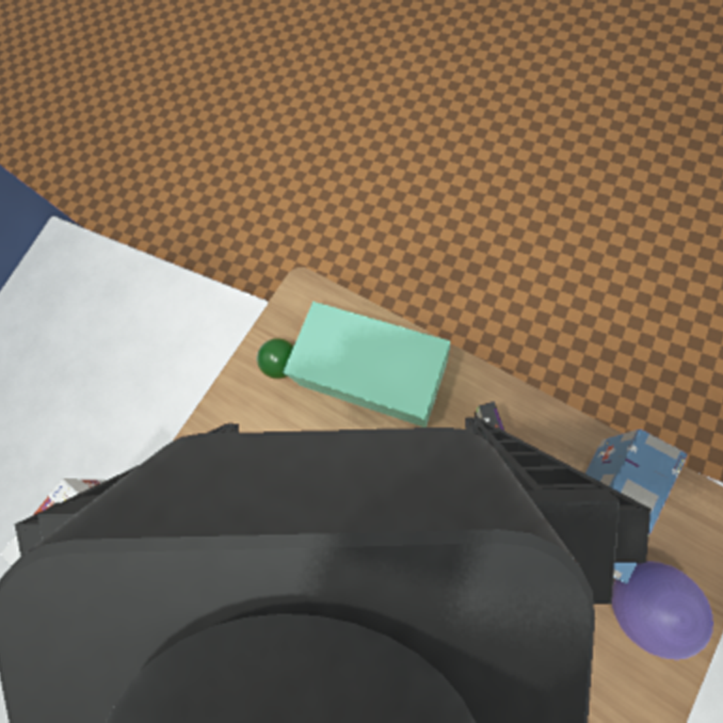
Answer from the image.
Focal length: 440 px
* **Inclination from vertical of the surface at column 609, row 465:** 0°
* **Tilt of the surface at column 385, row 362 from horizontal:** 0°
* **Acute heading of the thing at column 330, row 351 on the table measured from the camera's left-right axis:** 20°
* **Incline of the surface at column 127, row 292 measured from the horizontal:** 0°
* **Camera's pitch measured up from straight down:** 18°
